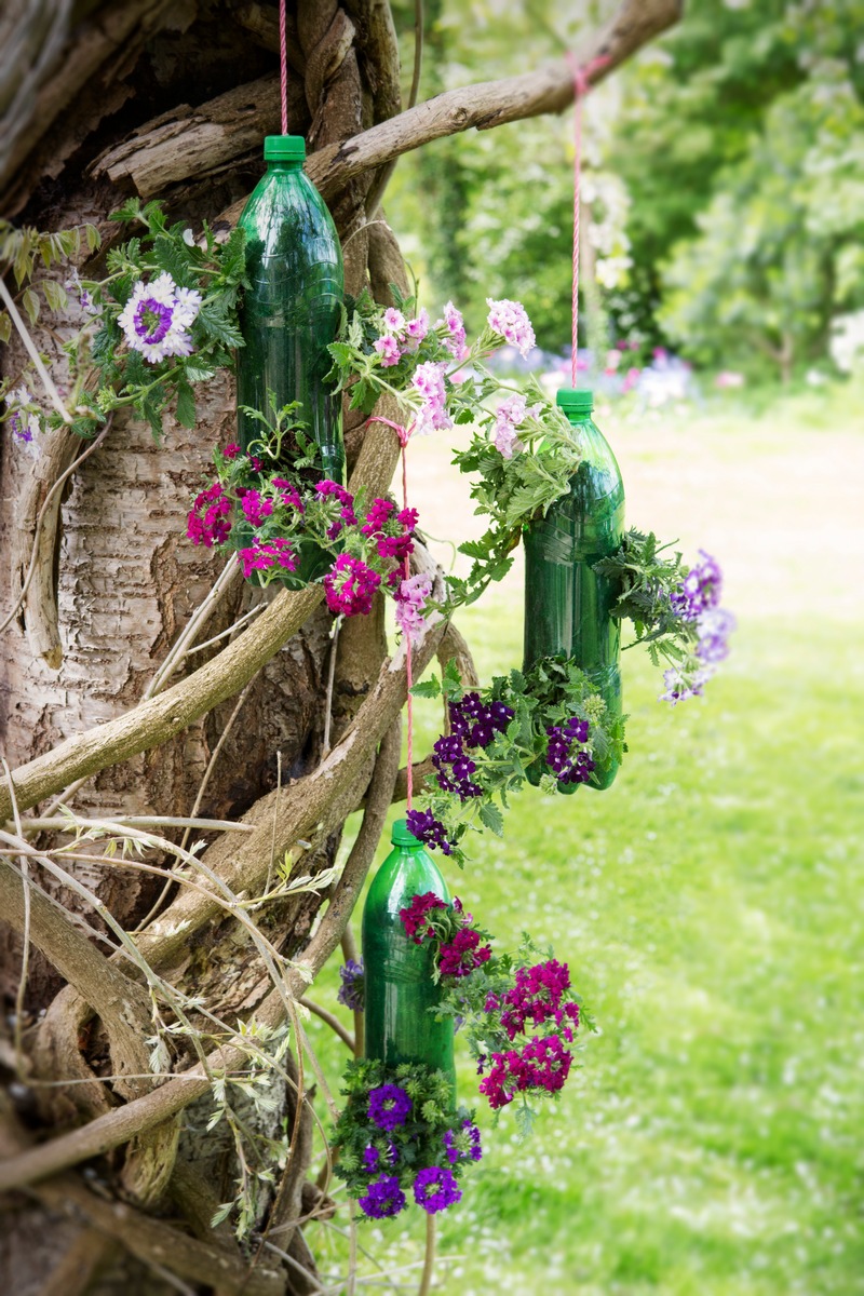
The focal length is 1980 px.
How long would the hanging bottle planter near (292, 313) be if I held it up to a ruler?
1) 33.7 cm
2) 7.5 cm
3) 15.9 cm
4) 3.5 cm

1) 33.7 cm

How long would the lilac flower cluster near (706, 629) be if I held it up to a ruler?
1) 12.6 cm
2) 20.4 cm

1) 12.6 cm

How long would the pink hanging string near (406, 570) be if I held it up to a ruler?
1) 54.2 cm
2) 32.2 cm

2) 32.2 cm

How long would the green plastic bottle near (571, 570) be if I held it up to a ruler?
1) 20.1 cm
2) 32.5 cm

2) 32.5 cm

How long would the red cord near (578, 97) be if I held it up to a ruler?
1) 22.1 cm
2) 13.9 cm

1) 22.1 cm

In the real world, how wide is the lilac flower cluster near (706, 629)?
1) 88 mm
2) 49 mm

2) 49 mm

